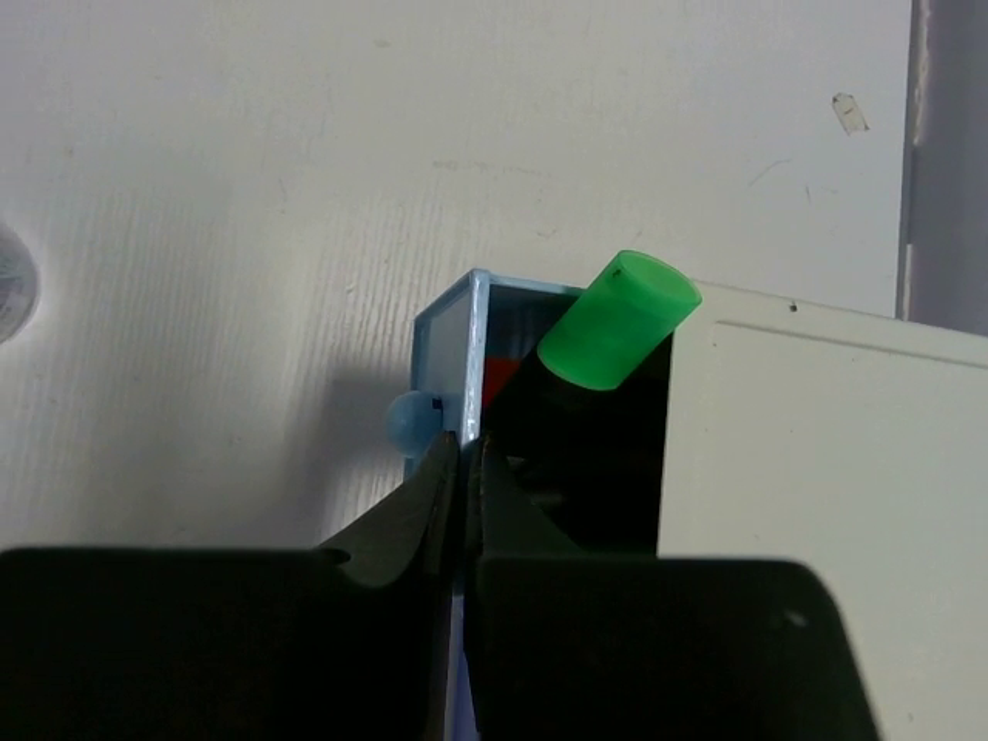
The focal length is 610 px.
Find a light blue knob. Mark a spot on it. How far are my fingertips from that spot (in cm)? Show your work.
Where the fingertips would meet: at (468, 447), depth: about 14.9 cm
Light blue knob: at (412, 423), depth: about 16.1 cm
Forward = object depth - fingertip depth = 16.1 - 14.9 = 1.2 cm
Right of the fingertips: about -1.5 cm
Down from the fingertips: about -0.5 cm
Distance = sqrt(forward^2 + right^2 + down^2) = sqrt(1.2^2 + (-1.5)^2 + (-0.5)^2) = 2.0 cm
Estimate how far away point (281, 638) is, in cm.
3.2
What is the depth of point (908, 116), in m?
0.424
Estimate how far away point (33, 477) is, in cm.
23.6
